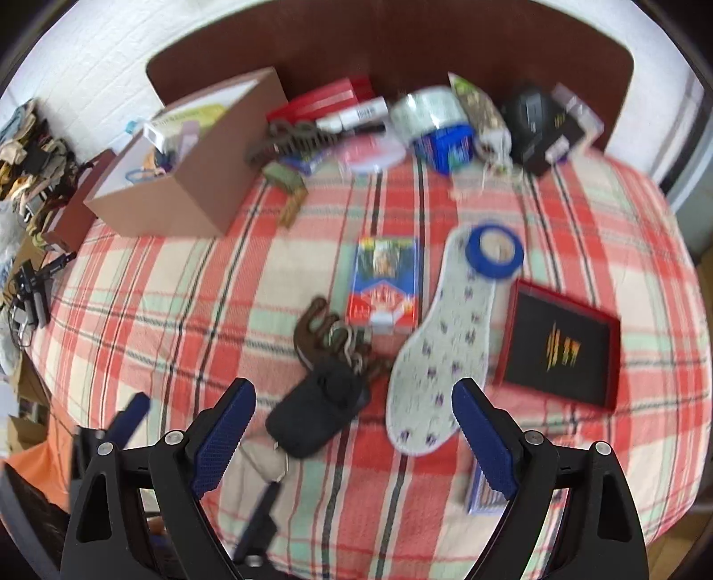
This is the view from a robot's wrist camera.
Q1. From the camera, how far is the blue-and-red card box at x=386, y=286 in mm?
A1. Somewhere near 238 mm.

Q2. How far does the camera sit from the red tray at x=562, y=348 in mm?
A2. It's about 186 mm away.

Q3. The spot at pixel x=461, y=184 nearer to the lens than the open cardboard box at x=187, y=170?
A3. No

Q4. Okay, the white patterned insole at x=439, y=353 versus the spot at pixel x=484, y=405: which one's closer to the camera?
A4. The spot at pixel x=484, y=405 is the nearer one.

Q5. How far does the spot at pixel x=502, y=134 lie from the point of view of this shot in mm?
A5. The depth is 230 mm.

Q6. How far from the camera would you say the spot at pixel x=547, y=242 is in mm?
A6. It's about 227 mm away.

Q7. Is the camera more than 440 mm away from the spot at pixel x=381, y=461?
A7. No

